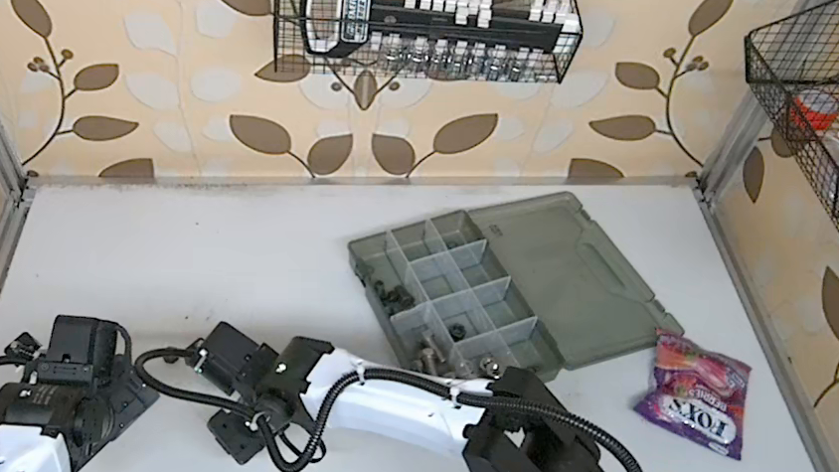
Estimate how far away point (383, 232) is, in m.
1.11
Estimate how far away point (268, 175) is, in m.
1.25
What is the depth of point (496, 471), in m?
0.54
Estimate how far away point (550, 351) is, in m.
0.99
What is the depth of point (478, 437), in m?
0.57
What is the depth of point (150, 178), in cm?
127.0
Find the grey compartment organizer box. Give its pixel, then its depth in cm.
(541, 276), 109.0 cm
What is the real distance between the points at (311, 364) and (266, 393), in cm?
5.0
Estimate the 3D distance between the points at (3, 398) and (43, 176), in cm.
76.1
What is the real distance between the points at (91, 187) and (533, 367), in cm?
75.9
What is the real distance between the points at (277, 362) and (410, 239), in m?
0.46
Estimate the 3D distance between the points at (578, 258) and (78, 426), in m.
0.81
